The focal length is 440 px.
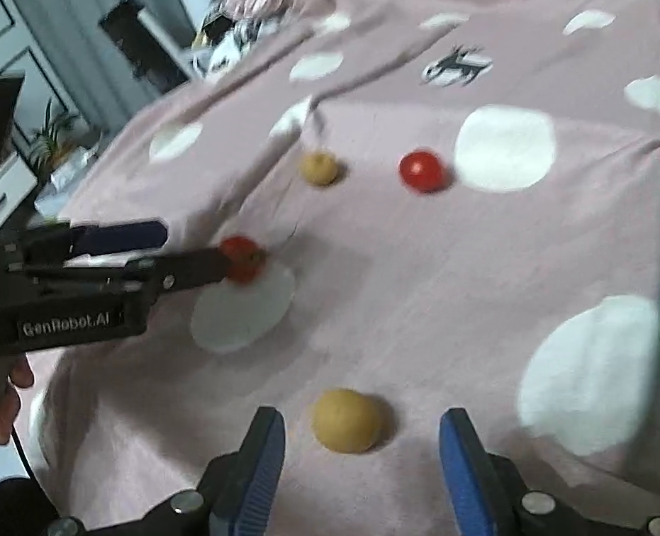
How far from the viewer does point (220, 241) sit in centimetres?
30.0

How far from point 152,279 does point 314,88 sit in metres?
0.349

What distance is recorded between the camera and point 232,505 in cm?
7.4

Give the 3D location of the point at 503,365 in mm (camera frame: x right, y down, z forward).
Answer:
(73, 40, 170)

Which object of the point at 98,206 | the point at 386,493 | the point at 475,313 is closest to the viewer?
the point at 386,493

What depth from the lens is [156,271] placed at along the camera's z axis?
0.178 meters

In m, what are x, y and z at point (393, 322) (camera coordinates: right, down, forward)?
(0.032, 0.027, 0.212)

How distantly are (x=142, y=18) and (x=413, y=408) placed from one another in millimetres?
1524

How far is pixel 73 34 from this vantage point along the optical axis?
1665 mm

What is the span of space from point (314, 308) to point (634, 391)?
167mm

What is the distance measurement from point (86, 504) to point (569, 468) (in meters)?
0.238

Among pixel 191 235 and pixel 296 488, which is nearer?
pixel 296 488

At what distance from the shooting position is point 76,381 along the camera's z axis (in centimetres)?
22.0

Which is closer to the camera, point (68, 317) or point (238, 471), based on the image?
point (238, 471)

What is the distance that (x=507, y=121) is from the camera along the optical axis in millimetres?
259

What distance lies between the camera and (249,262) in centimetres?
26.5

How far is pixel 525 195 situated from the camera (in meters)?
0.246
